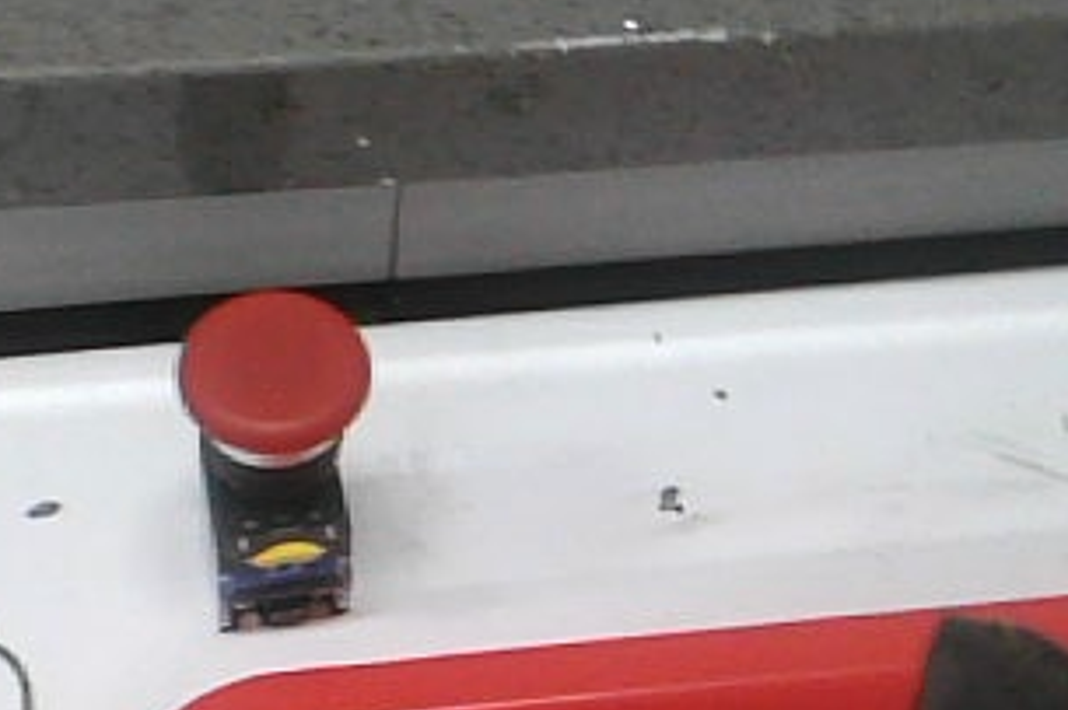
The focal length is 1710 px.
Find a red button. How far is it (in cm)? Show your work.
Position in the image: (278, 368)
Edges: (183, 351), (367, 396)
Size in the image = √((367 - 183)² + (396 - 351)²) = 189 px
Actual size ≈ 3.8 cm
Distance from the camera = focal length × actual size / size in the image = 1710 × 3.8 / 189 = 34.4 cm
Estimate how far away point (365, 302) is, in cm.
44.9
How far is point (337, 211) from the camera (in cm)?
41.6
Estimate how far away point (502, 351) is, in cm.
44.2
